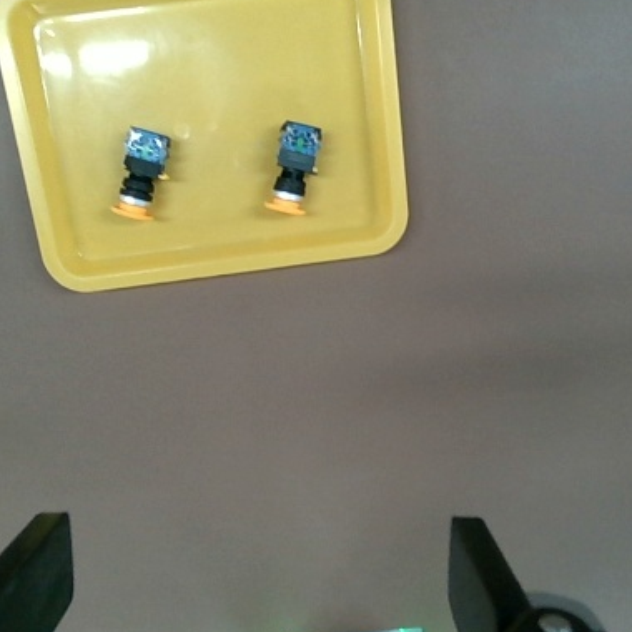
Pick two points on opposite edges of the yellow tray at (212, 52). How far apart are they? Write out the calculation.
True size ≈ 33.5 cm
Edges: (17, 140), (396, 97)
Apparent size = √((396 - 17)² + (140 - 97)²) = 381 px
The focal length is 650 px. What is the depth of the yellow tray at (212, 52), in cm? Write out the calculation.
Depth = focal length × true size / apparent size = 650 × 33.5 / 381 = 57.2 cm
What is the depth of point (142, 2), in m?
0.56
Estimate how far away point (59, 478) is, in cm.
65.7
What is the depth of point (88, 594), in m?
0.69
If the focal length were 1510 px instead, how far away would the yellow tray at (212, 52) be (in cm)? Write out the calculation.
Depth = focal length × true size / apparent size = 1510 × 33.5 / 381 = 132.8 cm
